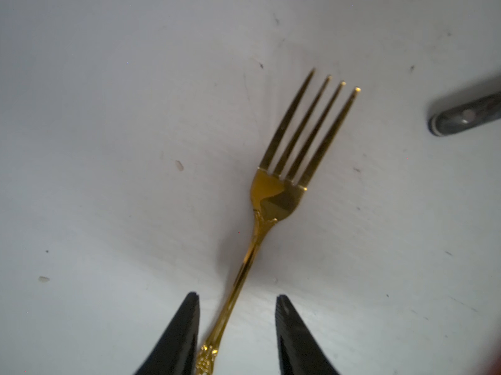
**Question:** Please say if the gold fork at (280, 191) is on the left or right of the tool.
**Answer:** right

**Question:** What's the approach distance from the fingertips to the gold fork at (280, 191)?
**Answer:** approx. 3.4 cm

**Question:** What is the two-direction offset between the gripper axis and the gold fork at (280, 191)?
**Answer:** 2.2 cm right; 3.5 cm up

